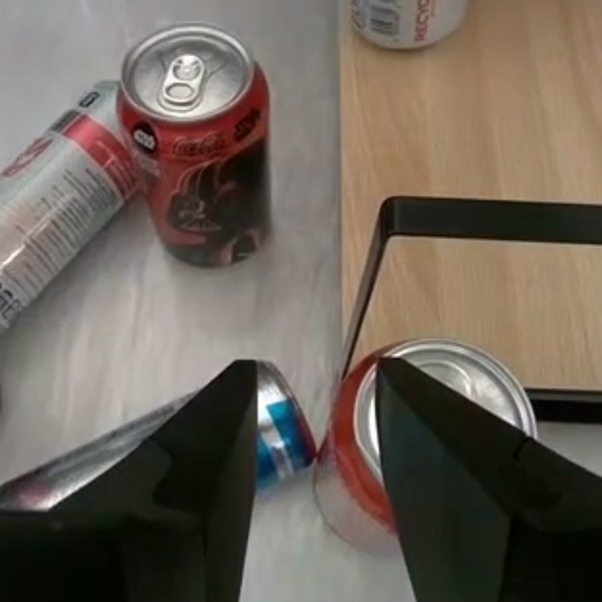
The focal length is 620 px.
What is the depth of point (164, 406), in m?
0.29
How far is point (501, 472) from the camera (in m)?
0.07
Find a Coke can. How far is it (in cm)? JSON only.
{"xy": [195, 89], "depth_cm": 25.2}
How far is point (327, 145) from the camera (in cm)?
39.1
